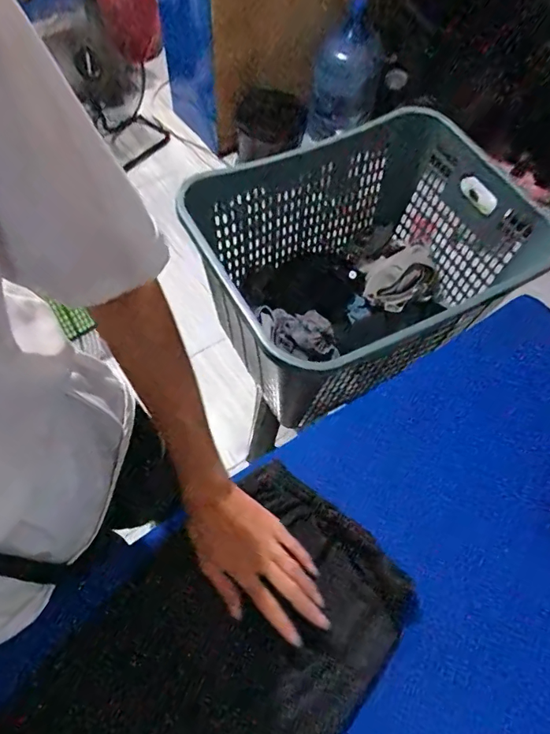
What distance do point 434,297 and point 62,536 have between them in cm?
77.6

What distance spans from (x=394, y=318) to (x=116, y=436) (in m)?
0.650

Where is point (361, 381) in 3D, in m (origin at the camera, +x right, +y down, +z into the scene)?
(0.155, 0.028, 0.832)

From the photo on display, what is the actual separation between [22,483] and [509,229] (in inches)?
35.51

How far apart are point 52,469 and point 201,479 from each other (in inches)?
5.45

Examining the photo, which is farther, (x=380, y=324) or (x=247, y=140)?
(x=247, y=140)

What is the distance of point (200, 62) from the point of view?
6.567 feet

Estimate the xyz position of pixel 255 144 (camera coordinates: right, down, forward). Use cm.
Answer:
(-6.7, -74.8, 163.6)

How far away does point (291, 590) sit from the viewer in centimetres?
44.5

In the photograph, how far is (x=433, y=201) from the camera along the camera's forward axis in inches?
39.74

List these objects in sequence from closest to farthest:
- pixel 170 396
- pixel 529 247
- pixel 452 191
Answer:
pixel 170 396 < pixel 529 247 < pixel 452 191

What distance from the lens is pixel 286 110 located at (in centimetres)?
141.3

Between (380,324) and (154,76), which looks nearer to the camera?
(380,324)

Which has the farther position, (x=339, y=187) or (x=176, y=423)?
(x=339, y=187)

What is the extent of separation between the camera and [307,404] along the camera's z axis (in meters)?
0.924

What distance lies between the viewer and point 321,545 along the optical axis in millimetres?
517

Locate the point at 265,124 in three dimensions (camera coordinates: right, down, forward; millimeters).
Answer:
(-32, -749, 1507)

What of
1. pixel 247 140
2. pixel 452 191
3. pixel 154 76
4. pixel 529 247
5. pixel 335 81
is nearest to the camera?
pixel 529 247

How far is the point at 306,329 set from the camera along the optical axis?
2.995 ft

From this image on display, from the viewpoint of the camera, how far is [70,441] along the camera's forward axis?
0.429m

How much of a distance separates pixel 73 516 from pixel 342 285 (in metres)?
0.767

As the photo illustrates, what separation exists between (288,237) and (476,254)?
1.286 ft

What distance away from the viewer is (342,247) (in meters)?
1.125
